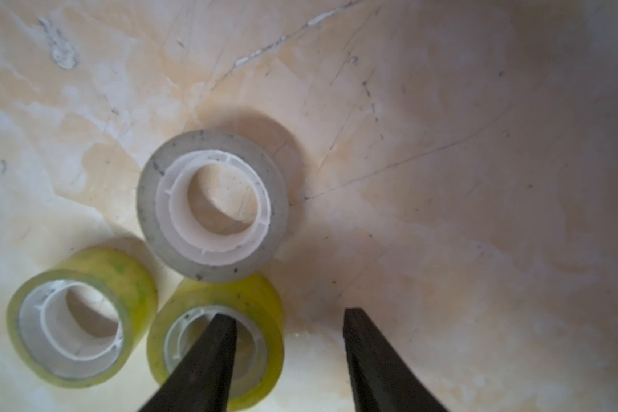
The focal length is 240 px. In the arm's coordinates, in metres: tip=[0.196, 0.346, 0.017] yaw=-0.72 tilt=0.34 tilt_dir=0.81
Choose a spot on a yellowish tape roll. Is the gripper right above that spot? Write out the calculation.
Yellowish tape roll: at (80, 313)
Where the gripper would land: (286, 331)
Error right in the picture: about -0.086 m
Error up in the picture: about 0.001 m
Picture right, in the arm's axes = (cos(yaw), sin(yaw)) = (cos(-0.72), sin(-0.72)) = (0.752, -0.659)
Picture up, in the arm's axes = (-sin(yaw), cos(yaw)) = (0.659, 0.752)
Move = error right * picture right + error up * picture up = -0.086 * (0.752, -0.659) + 0.001 * (0.659, 0.752) = (-0.064, 0.057) m
Target = tip + move = (0.196, 0.346) + (-0.064, 0.057) = (0.132, 0.403) m
Distance to move = sqrt((-0.064)^2 + 0.057^2) = 0.086 m
Lined up (within 0.02 m)? 0.086 >= 0.02, so no
